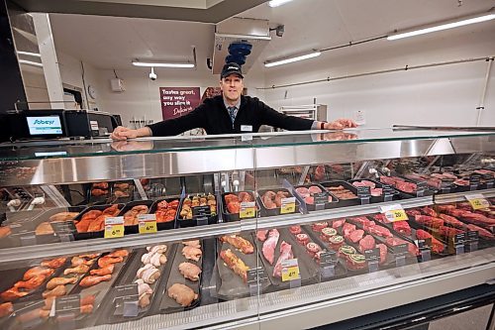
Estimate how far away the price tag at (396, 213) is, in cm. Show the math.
Opposite edges: (381, 212), (405, 212)
Physical size ≈ 12.3 cm
Apparent size = 405 - 381 = 24 px
Focal length ≈ 230 px
Distance from the camera = focal length · physical size / apparent size = 230 · 12.3 / 24 = 117.9 cm
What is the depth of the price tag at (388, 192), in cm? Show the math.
Opposite edges: (387, 184), (387, 201)
Physical size ≈ 8.9 cm
Apparent size = 201 - 184 = 17 px
Distance from the camera = focal length · physical size / apparent size = 230 · 8.9 / 17 = 120.4 cm
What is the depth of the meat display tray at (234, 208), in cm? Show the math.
Opposite edges: (222, 206), (258, 206)
Physical size ≈ 17.2 cm
Apparent size = 258 - 222 = 36 px
Distance from the camera = focal length · physical size / apparent size = 230 · 17.2 / 36 = 109.9 cm
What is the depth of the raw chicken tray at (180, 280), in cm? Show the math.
Opposite edges: (198, 239), (177, 309)
Physical size ≈ 34.6 cm
Apparent size = √((198 - 177)² + (309 - 239)²) = 73 px
Distance from the camera = focal length · physical size / apparent size = 230 · 34.6 / 73 = 109.0 cm
